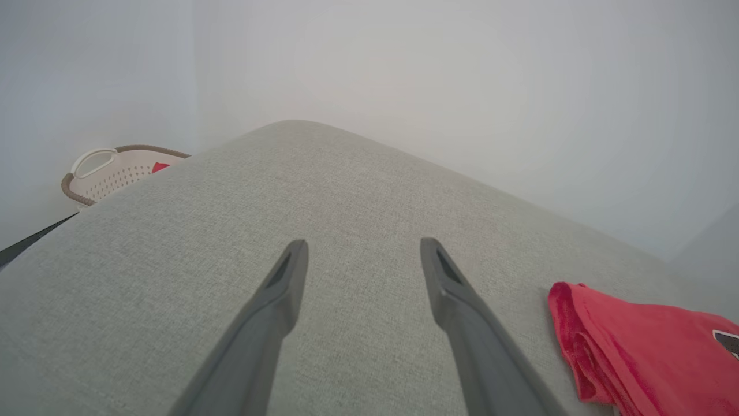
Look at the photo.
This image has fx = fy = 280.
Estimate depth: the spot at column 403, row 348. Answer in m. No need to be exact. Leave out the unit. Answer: 0.21
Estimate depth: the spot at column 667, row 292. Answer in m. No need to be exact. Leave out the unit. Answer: 0.31
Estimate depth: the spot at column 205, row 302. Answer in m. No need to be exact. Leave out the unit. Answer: 0.21
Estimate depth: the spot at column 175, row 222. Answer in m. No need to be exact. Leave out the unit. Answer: 0.26
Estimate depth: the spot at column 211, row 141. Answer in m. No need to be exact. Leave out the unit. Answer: 0.89
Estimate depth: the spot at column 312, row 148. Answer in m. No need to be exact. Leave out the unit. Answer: 0.43
